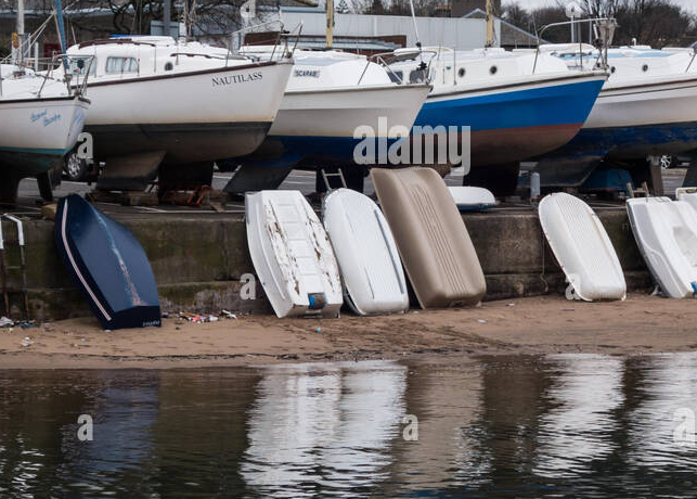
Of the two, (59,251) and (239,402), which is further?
(59,251)

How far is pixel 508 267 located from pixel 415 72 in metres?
4.81

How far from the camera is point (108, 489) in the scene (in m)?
7.82

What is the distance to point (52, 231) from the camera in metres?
15.4

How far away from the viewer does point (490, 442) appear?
365 inches

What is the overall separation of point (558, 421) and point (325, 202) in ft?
24.6

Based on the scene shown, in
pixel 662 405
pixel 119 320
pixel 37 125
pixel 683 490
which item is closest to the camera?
pixel 683 490

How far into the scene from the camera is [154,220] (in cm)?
1614

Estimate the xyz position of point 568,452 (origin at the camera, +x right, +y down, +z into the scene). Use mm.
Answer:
(1327, 1225, 8867)

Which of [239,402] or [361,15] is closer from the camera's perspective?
[239,402]

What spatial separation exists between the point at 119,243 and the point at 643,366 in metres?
5.53

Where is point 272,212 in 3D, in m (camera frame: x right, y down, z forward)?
(-0.85, -0.42, 16.55)

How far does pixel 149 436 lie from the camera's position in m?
9.40

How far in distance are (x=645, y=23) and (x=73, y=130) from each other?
46095 mm

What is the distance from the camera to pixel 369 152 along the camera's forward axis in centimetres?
2027

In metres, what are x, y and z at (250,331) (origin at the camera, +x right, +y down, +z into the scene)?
(-0.99, 0.83, 15.06)

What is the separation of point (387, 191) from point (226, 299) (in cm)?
261

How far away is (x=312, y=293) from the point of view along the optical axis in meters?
15.8

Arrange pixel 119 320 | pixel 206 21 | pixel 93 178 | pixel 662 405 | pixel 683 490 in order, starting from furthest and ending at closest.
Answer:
pixel 206 21, pixel 93 178, pixel 119 320, pixel 662 405, pixel 683 490

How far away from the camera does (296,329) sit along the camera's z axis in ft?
49.9

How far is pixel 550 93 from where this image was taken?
67.0 feet

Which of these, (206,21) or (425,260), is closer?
(425,260)

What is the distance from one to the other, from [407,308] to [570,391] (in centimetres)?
507
